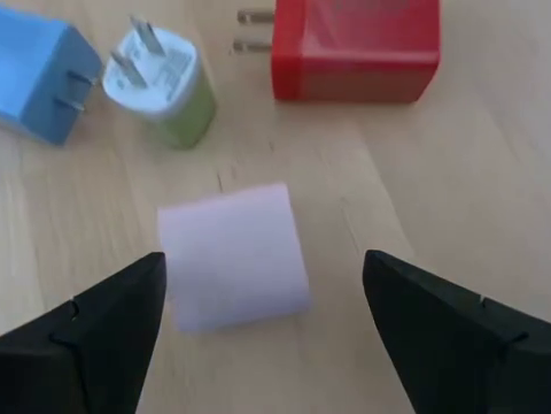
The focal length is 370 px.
**Question:** distance camera the green plug at x=161, y=85
Answer in a sentence.
**Answer:** Seen from the camera, the green plug at x=161, y=85 lies at a depth of 4.8 inches.

**Question:** Whats the length of the green plug at x=161, y=85
Answer in a sentence.
**Answer:** The longest measurement of the green plug at x=161, y=85 is around 1.7 inches.

**Question:** need width of the green plug at x=161, y=85
Answer in a sentence.
**Answer:** The physical width of the green plug at x=161, y=85 comes out to 1.2 inches.

**Question:** Please compute the straight-line distance between the green plug at x=161, y=85 and the pink block at x=233, y=259. Answer in a sentence.
**Answer:** Taking depth into account, the green plug at x=161, y=85 and the pink block at x=233, y=259 are 2.4 inches apart.

